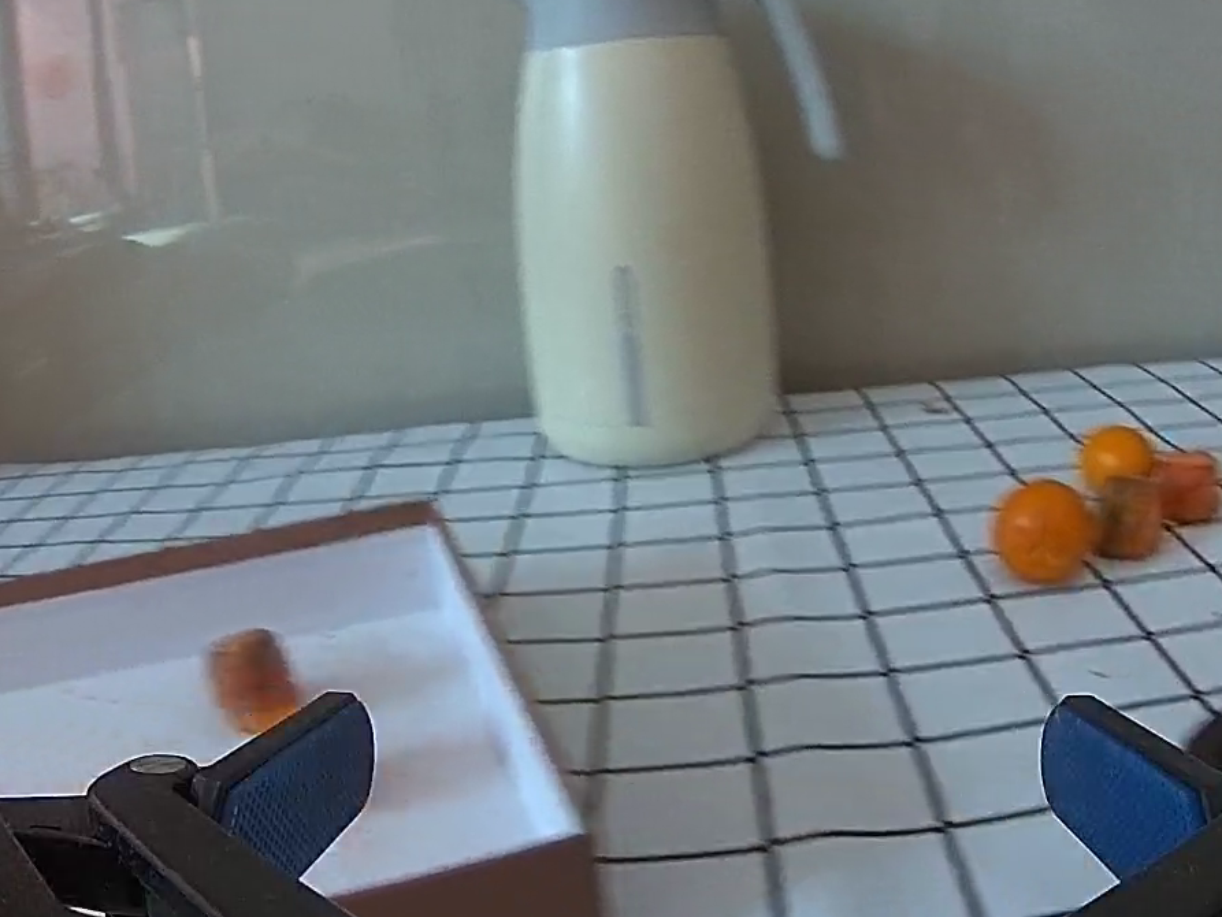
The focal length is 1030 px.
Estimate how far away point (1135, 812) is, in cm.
10.7
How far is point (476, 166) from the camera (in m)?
0.614
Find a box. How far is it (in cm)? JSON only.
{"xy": [39, 682], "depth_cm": 33.7}
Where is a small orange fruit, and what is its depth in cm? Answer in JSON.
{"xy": [1042, 527], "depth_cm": 37.1}
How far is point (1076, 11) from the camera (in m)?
0.594
